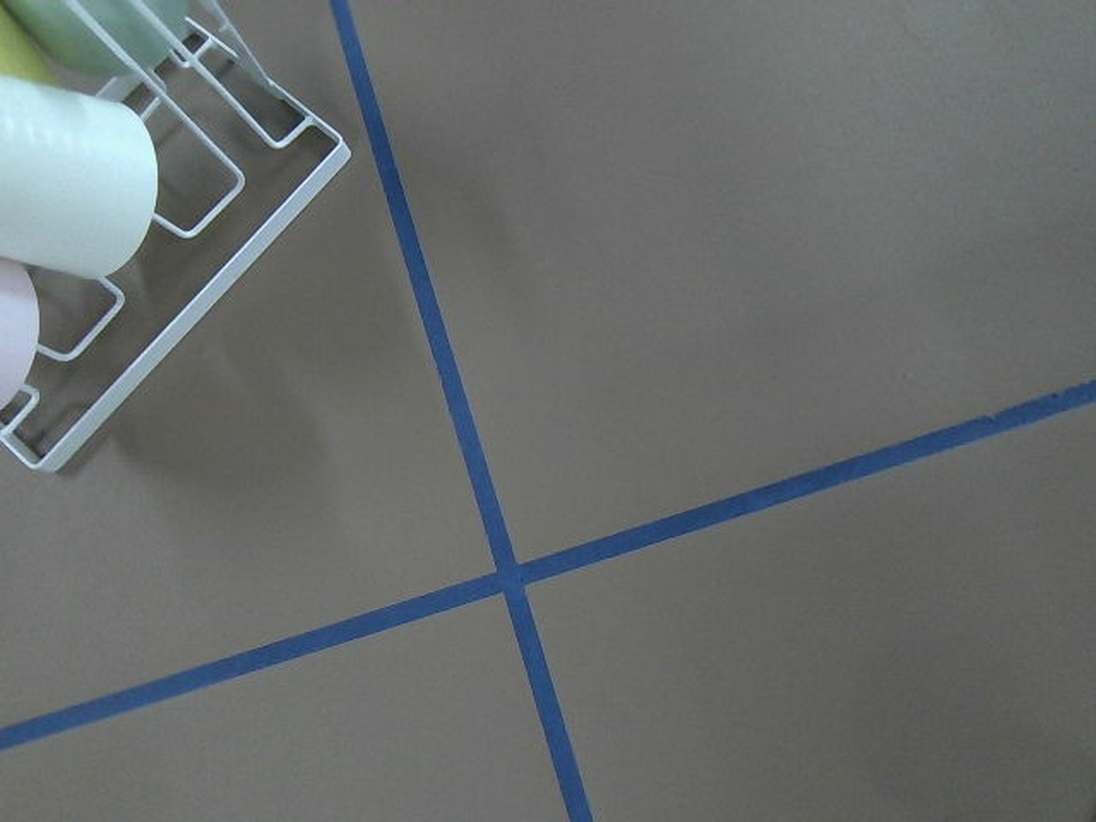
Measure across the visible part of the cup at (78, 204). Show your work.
Physical size ≈ 5.8 cm
Edge pixels: (78, 95), (78, 274)
Apparent size = 274 - 95 = 179 px
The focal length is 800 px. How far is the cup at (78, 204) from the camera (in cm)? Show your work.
Depth = focal length × physical size / apparent size = 800 × 5.8 / 179 = 25.9 cm
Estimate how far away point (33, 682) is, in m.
0.343
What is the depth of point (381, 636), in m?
0.357
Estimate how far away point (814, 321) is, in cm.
38.9
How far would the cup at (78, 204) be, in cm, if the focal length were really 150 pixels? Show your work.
Depth = focal length × physical size / apparent size = 150 × 5.8 / 179 = 4.9 cm
